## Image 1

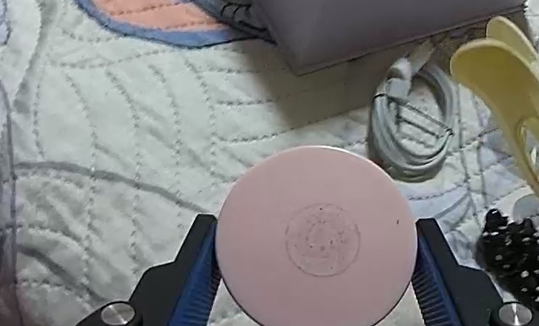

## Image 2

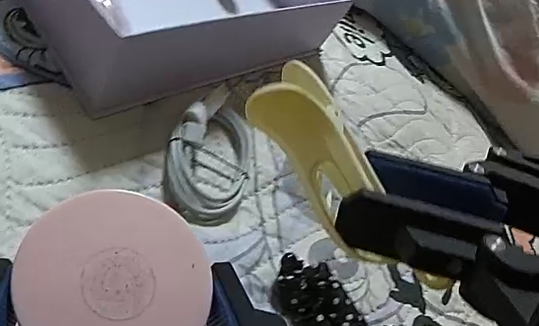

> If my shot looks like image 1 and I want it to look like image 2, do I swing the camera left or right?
right
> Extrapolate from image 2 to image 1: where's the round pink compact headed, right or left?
right
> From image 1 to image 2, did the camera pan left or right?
right
